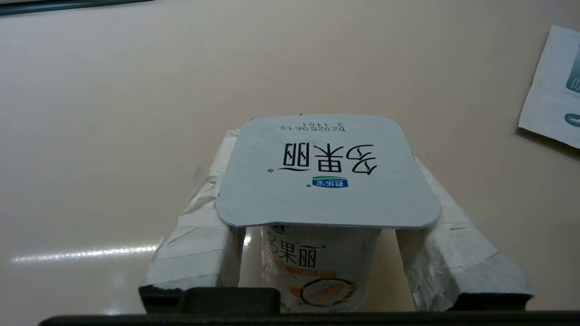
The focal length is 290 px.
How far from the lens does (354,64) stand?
22.8 cm

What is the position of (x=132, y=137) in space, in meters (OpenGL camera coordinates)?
(-0.104, 0.018, -0.192)

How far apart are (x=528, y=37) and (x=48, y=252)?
0.370 metres

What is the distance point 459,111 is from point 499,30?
0.360 ft

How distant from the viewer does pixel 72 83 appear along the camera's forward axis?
22.0cm

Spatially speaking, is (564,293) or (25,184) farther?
(25,184)

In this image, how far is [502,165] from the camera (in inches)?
7.06

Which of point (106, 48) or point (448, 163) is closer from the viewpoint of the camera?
point (448, 163)

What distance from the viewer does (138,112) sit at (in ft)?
0.669

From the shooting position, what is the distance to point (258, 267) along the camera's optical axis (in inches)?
5.82

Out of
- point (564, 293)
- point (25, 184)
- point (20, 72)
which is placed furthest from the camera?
point (20, 72)

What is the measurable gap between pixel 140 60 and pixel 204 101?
7.3 cm

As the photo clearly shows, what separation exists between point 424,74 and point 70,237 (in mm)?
252

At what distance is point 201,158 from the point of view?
0.184 meters

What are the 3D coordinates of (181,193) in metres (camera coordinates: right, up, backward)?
(-0.063, -0.017, -0.171)

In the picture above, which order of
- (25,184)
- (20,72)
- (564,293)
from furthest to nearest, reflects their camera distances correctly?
(20,72)
(25,184)
(564,293)

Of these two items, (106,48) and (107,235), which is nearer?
(107,235)

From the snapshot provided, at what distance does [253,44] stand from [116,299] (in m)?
0.199

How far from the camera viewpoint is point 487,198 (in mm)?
168

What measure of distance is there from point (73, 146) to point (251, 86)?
0.123 metres

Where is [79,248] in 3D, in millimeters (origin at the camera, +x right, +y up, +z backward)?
(-111, -44, -155)

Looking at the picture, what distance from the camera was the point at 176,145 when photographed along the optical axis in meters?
0.189

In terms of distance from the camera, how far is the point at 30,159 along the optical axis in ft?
0.605
